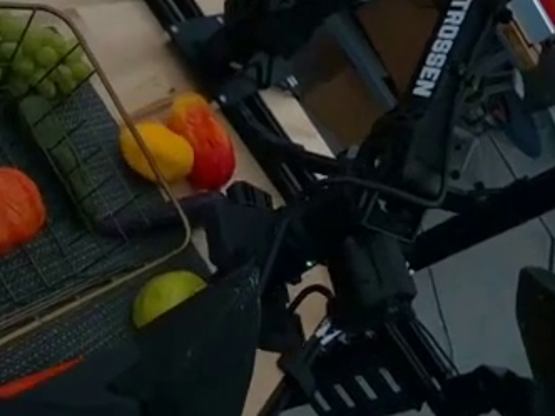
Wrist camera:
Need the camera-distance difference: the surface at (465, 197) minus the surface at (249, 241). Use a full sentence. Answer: The depth offset of the surface at (465, 197) relative to the surface at (249, 241) is 159 millimeters.
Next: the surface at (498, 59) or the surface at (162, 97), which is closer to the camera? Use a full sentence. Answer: For the surface at (498, 59) versus the surface at (162, 97), closer to the camera is the surface at (162, 97).
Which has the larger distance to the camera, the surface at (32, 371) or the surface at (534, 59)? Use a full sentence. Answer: Between the surface at (32, 371) and the surface at (534, 59), the object deeper in the scene is the surface at (534, 59).
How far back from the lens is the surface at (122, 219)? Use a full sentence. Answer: In this image, the depth of the surface at (122, 219) is roughly 560 millimeters.
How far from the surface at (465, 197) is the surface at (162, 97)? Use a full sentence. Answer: The straight-line distance between the surface at (162, 97) and the surface at (465, 197) is 391 millimeters.
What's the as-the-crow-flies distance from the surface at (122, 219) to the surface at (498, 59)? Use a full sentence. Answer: Measured in 3D, the distance from the surface at (122, 219) to the surface at (498, 59) is 1984 millimeters.
